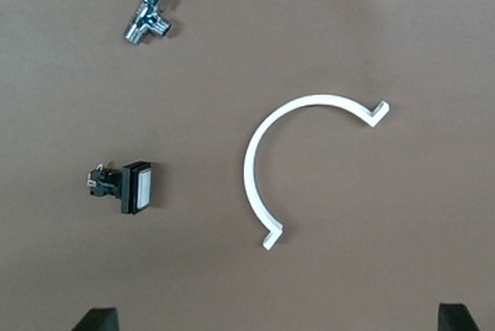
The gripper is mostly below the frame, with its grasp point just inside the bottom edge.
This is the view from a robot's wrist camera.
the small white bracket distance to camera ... 22.4 inches
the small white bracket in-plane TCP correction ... 0.4 inches to the right / 1.6 inches up
